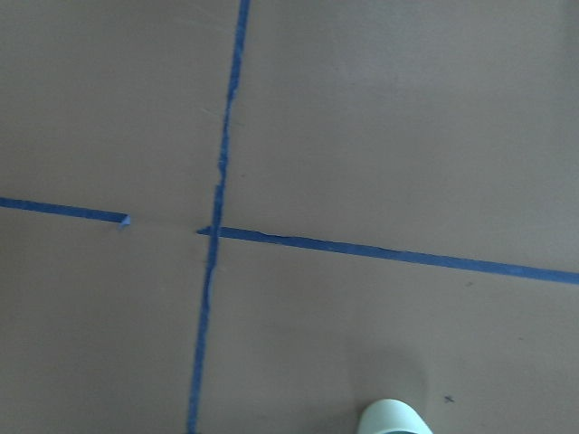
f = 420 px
[INFO] camera depth of the spot at (462, 312): 0.382 m
[INFO] Euclidean the spot at (563, 373)–the spot at (4, 249): 0.557 m
[INFO] the spot at (4, 249) vs the spot at (565, 76) depth delta: 0.060 m
[INFO] the spot at (563, 373) range from camera: 0.371 m
[INFO] the spot at (241, 376) camera distance: 0.405 m
